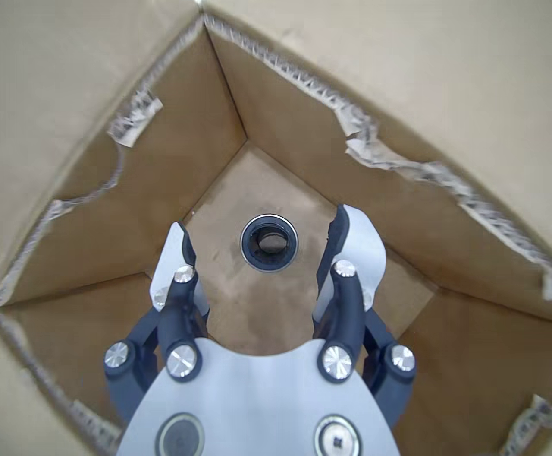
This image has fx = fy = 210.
How much farther from the viewer is the surface at column 456, row 337 than the surface at column 358, row 251?
a. 18.6 cm
b. 8.3 cm
c. 12.4 cm
b
How much farther from the viewer is the surface at column 95, row 214 than the surface at column 183, row 33?
a. 2.9 cm
b. 1.6 cm
a
How far does the surface at column 319, row 117 lie from the point of view of this shot?
a. 6.6 cm
b. 11.7 cm
b
